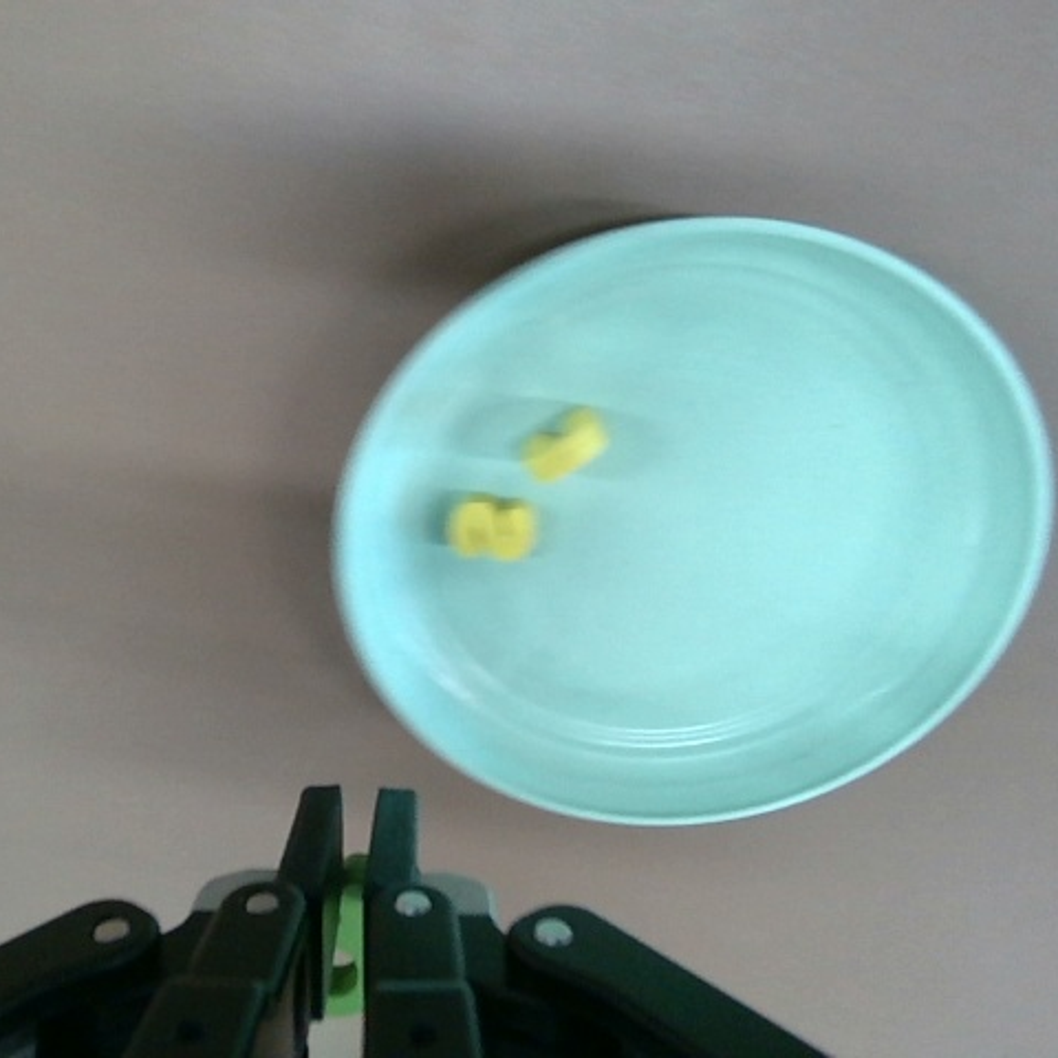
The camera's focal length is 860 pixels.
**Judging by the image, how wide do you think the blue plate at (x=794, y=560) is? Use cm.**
Approximately 19.7 cm.

